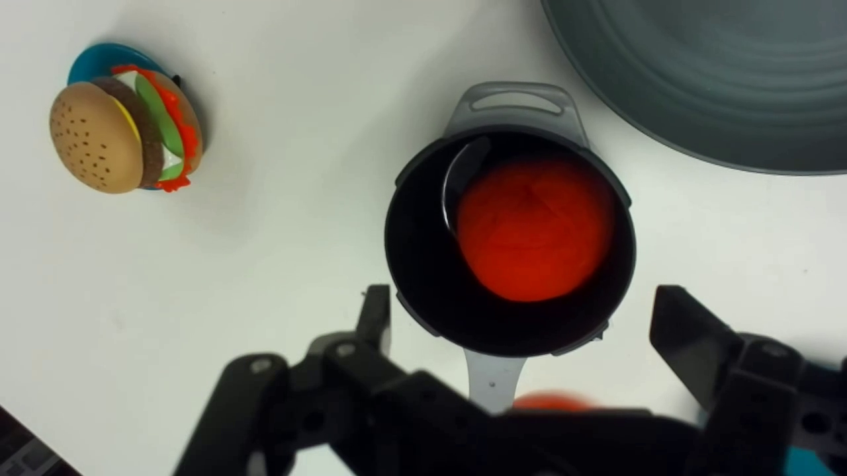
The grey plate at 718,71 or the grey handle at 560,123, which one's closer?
The grey handle.
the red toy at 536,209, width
72mm.
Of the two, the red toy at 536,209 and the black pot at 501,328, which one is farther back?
The black pot.
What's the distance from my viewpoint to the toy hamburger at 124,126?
264mm.
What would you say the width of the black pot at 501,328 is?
107mm.
